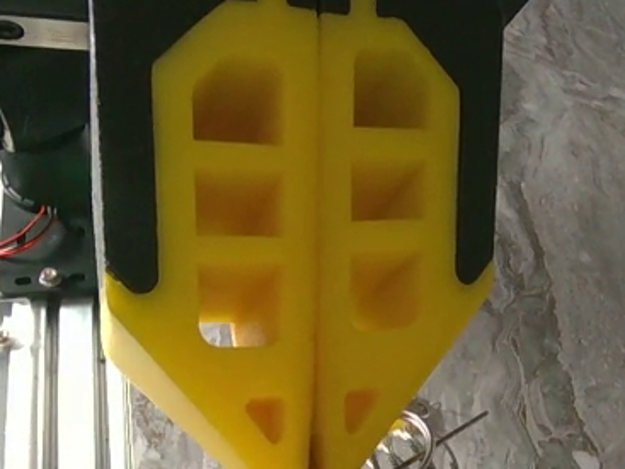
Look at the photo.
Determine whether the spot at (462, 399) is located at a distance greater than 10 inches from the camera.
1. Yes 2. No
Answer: 1
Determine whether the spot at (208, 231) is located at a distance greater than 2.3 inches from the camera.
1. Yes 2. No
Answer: 1
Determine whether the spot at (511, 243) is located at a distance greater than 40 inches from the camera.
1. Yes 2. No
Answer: 2
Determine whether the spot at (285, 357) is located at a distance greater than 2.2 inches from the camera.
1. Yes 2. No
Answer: 1
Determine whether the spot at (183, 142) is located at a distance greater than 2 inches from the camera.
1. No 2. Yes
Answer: 2
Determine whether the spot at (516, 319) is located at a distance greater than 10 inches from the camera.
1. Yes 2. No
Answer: 1
